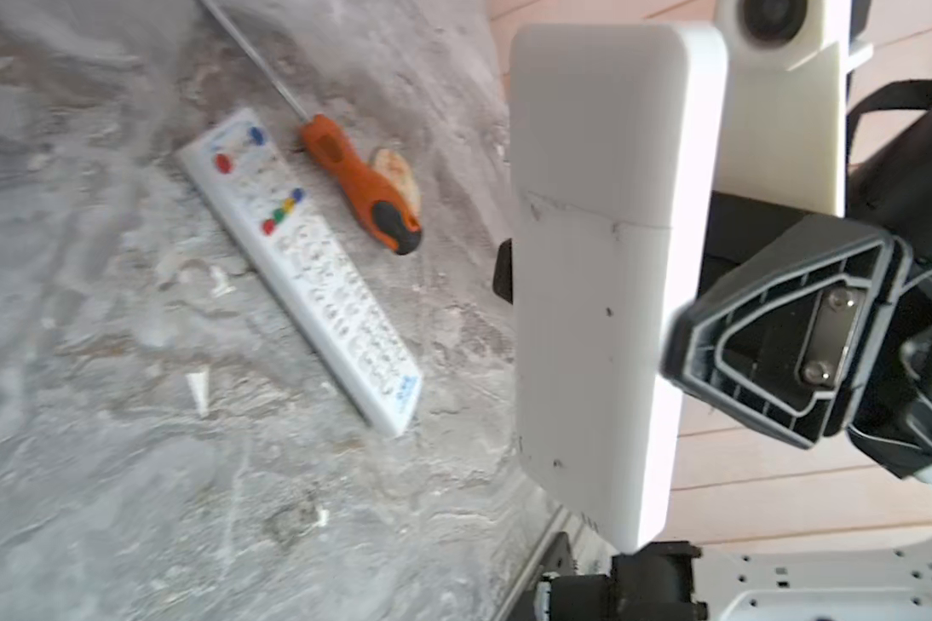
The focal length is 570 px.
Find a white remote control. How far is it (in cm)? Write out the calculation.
Position in the image: (233, 161)
Opposite edges: (211, 129), (412, 412)
Apparent size = √((412 − 211)² + (412 − 129)²) = 347 px
Real size ≈ 17.9 cm
Depth = focal length × real size ÷ apparent size = 570 × 17.9 ÷ 347 = 29.4 cm
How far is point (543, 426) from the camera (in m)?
0.173
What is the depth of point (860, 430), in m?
0.275
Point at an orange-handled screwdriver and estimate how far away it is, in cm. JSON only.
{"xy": [380, 208], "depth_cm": 36.9}
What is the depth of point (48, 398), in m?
0.193
